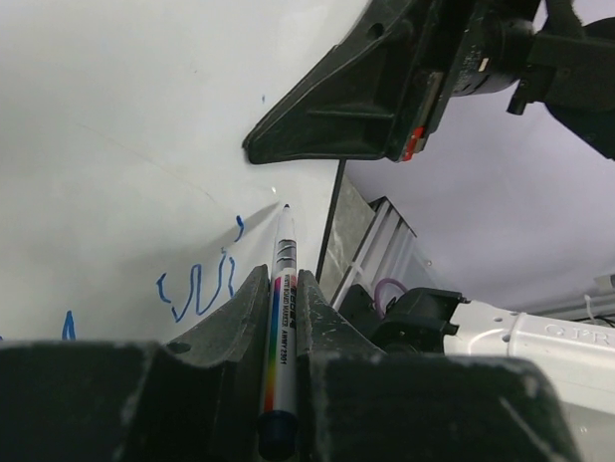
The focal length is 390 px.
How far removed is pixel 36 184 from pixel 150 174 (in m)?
0.039

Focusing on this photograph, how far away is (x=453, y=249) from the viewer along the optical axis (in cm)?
65.6

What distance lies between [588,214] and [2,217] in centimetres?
63.7

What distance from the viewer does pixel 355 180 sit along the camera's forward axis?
0.631 m

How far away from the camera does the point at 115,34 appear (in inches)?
4.65

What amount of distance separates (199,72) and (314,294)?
0.093 meters

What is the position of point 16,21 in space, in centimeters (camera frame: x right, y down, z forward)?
(-7.7, -5.5, 10.1)

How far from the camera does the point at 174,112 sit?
14.6 cm

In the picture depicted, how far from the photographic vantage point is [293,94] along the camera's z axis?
175 mm

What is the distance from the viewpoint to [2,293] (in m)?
0.141

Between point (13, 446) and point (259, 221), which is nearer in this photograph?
point (13, 446)

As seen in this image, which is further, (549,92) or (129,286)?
(549,92)

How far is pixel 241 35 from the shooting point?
146 millimetres

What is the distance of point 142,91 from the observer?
5.28 inches

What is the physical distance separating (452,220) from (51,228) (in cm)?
58.4

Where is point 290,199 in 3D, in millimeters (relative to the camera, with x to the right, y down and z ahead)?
(-10, -18, 219)

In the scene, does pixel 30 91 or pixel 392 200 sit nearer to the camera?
pixel 30 91

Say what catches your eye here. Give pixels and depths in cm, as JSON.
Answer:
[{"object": "marker", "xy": [284, 249], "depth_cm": 16.2}]
